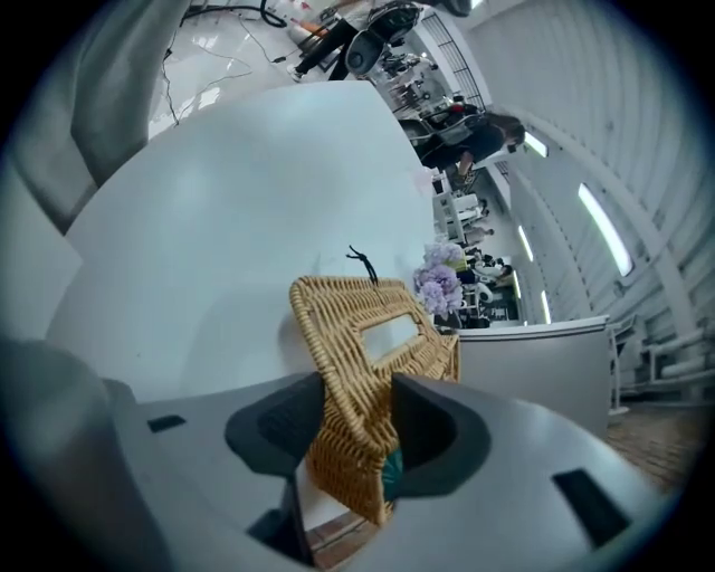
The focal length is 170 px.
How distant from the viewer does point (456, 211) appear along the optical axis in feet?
5.552

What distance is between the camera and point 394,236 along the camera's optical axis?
1.135 feet

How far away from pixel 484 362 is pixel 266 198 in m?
0.903

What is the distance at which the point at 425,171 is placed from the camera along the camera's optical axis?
20.43 inches

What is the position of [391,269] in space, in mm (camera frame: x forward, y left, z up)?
(314, -61, 35)

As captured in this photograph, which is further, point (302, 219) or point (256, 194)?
point (302, 219)

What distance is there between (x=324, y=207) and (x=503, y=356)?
863 millimetres

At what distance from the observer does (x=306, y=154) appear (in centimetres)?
18.5

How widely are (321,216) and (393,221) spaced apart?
206 millimetres

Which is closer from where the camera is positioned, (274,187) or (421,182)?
(274,187)

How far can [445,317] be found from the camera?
36.9cm

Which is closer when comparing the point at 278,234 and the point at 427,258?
the point at 278,234

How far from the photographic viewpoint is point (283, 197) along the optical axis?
157 mm

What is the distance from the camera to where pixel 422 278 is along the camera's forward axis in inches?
13.83

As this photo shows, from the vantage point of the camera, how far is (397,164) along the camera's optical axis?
1.452 feet

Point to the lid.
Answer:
(362, 323)

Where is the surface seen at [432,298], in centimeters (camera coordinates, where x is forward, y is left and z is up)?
(31.3, -14.3, -2.0)

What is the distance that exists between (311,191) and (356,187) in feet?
0.356
